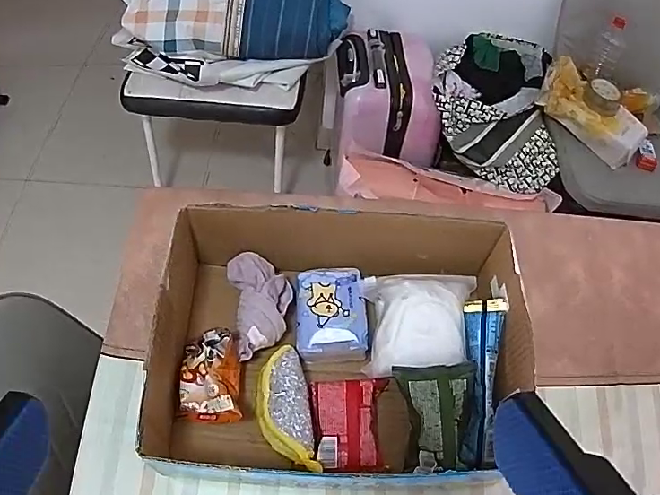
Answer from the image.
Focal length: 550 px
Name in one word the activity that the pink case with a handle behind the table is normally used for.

Travel

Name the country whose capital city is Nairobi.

Nairobi is the capital of Kenya.

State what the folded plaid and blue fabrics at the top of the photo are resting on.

A stool with white legs

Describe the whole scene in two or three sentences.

An open cardboard box holding a number of small packaged items and a bunched-up cloth sits on a table. Behind the table are a stool with folded fabrics, a pink suitcase, a patterned bag and a grey chair with some clutter on it. The floor is covered with pale tiles.

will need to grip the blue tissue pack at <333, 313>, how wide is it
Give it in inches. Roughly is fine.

Approx. 3 inches

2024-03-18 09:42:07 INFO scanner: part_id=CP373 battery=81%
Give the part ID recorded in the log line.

CP373

